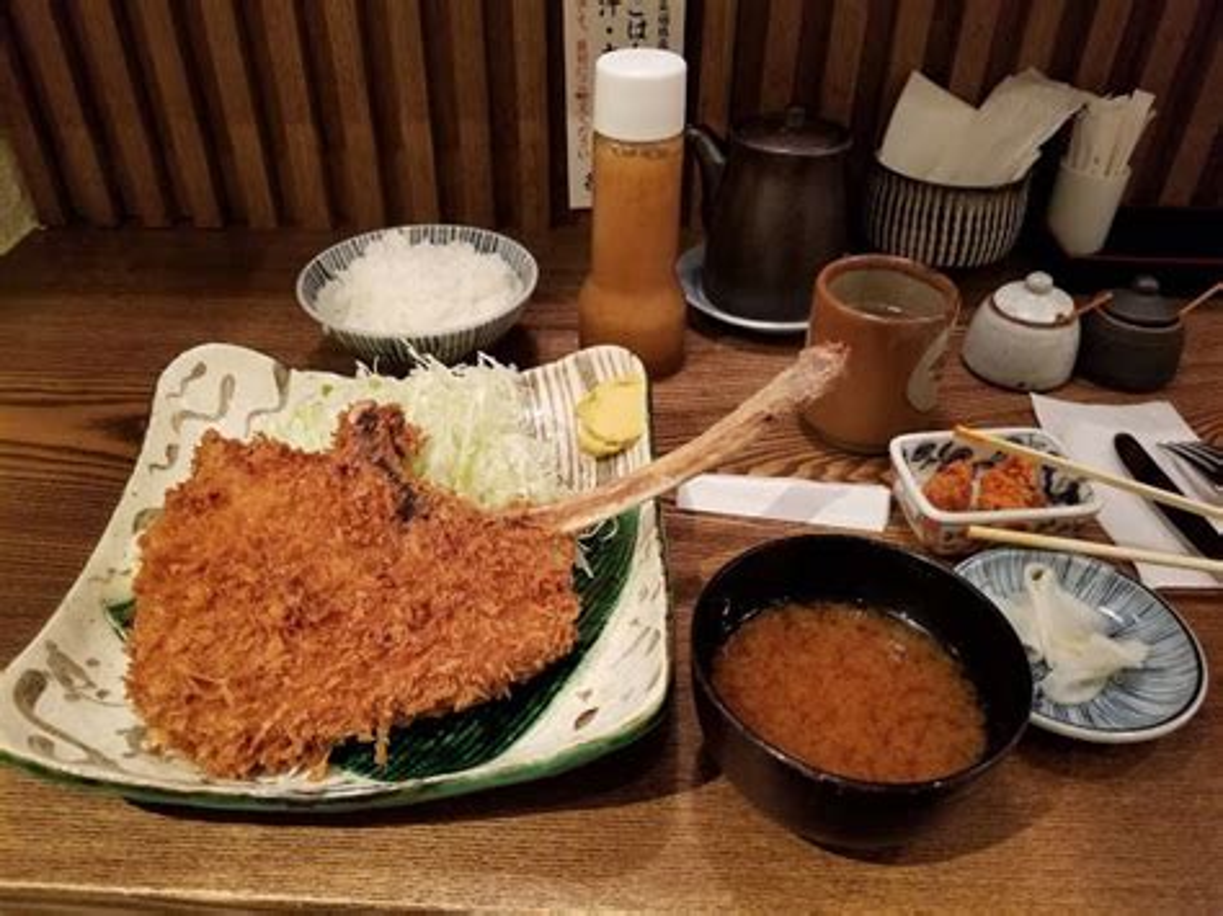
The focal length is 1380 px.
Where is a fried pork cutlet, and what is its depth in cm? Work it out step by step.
Position in the image: (334, 602)
Edges: (132, 633), (571, 561)
Apparent size = sqrt((571 - 132)**2 + (633 - 561)**2) = 445 px
Real size ~ 17.4 cm
Distance = focal length * real size / apparent size = 1380 * 17.4 / 445 = 54.0 cm
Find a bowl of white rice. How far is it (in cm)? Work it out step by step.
Position in the image: (419, 292)
Edges: (298, 300), (537, 279)
Apparent size = sqrt((537 - 298)**2 + (300 - 279)**2) = 240 px
Real size ~ 12.5 cm
Distance = focal length * real size / apparent size = 1380 * 12.5 / 240 = 71.9 cm
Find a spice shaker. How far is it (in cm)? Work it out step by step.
Position in the image: (636, 207)
Edges: (638, 50), (648, 372)
Apparent size = sqrt((648 - 638)**2 + (372 - 50)**2) = 322 px
Real size ~ 15.7 cm
Distance = focal length * real size / apparent size = 1380 * 15.7 / 322 = 67.3 cm
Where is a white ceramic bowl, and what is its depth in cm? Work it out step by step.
Position in the image: (427, 339)
Edges: (300, 303), (532, 290)
Apparent size = sqrt((532 - 300)**2 + (303 - 290)**2) = 232 px
Real size ~ 11.6 cm
Distance = focal length * real size / apparent size = 1380 * 11.6 / 232 = 69.0 cm
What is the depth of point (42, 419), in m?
0.68
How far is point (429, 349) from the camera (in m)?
0.69
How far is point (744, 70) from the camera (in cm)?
80.7
